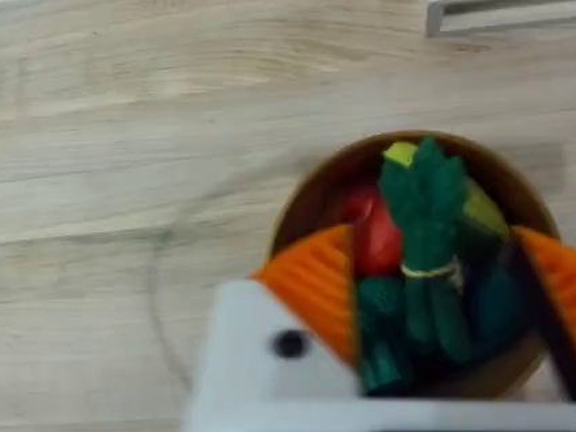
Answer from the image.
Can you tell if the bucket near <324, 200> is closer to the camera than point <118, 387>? Yes
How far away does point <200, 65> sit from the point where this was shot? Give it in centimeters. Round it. 36 cm
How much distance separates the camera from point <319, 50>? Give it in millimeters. 338 mm
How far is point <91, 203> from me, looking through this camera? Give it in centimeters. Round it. 37 cm
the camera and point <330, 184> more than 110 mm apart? Yes
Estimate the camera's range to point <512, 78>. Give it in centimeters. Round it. 31 cm
